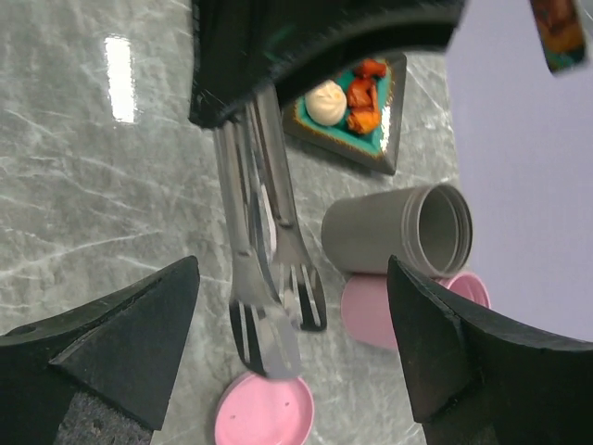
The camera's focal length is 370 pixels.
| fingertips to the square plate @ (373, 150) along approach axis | 34 cm |
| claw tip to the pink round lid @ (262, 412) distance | 33 cm |
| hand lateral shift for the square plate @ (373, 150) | right 11 cm |
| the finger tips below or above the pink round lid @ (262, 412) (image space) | above |
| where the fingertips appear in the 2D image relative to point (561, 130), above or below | below |
